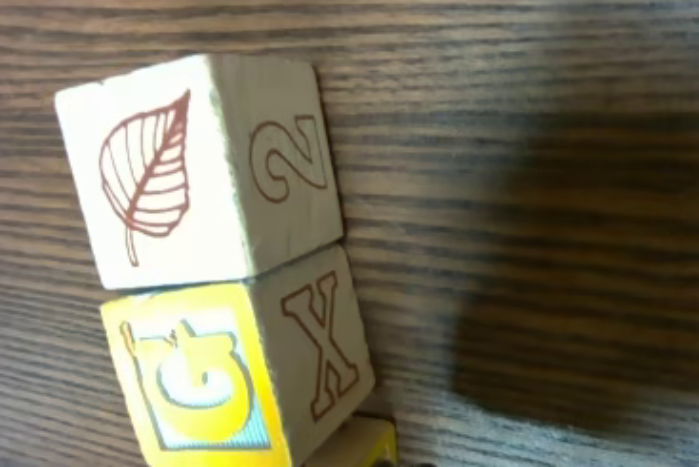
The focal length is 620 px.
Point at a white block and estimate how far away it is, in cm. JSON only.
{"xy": [197, 138], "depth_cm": 8.2}
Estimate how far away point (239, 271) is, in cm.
8.5
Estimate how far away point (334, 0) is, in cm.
10.2
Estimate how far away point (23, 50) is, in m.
0.129
